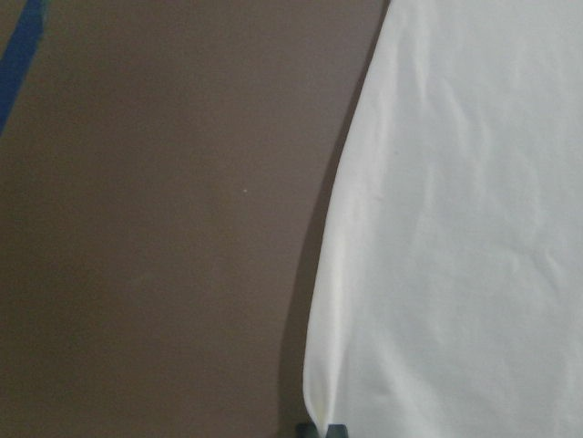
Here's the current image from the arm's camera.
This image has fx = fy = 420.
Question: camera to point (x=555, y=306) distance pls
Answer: around 0.190 m

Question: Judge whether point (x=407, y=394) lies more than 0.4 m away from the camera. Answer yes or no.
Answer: no

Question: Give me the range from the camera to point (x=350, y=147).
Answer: around 0.181 m

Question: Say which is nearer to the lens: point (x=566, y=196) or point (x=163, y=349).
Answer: point (x=163, y=349)

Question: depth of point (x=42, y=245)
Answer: around 0.149 m

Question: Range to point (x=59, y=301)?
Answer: around 0.148 m

